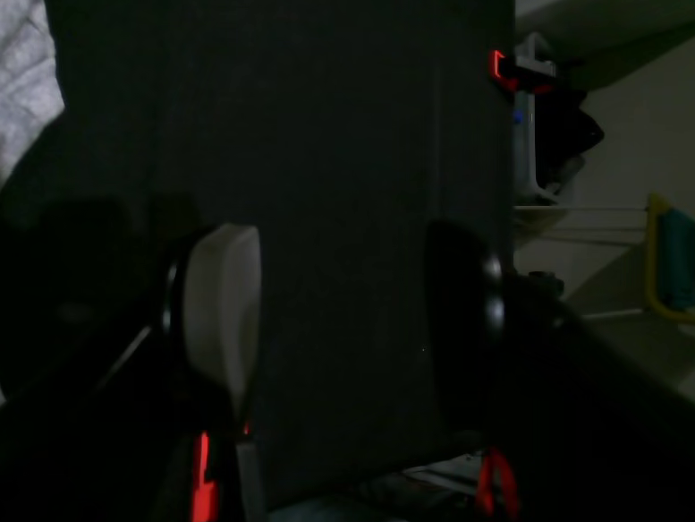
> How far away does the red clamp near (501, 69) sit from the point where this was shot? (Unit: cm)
52.8
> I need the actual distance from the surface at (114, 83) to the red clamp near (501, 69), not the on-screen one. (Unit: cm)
42.8
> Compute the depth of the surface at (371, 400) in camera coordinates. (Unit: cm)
35.6
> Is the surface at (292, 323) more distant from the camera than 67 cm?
nope
